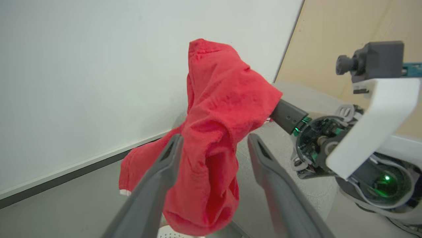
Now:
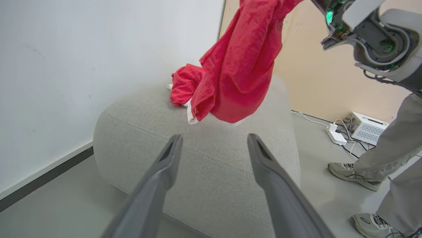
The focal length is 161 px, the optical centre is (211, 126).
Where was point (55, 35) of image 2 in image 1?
[158, 63]
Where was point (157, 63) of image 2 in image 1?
hidden
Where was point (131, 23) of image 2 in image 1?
hidden
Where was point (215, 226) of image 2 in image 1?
[244, 223]
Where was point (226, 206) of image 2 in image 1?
[255, 208]
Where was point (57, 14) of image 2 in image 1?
[161, 49]
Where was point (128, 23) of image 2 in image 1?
hidden
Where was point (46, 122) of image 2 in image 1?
[141, 119]
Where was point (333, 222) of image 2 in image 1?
out of view
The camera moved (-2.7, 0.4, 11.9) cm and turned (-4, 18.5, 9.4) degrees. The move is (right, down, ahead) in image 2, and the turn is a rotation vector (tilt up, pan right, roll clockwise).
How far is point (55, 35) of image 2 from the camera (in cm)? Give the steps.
Match in image 1: (158, 63)
Lens distortion: too large to triangulate
Depth ≈ 43.1 cm
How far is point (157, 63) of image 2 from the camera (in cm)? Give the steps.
Match in image 1: hidden, so can't triangulate
Depth ≈ 87.4 cm
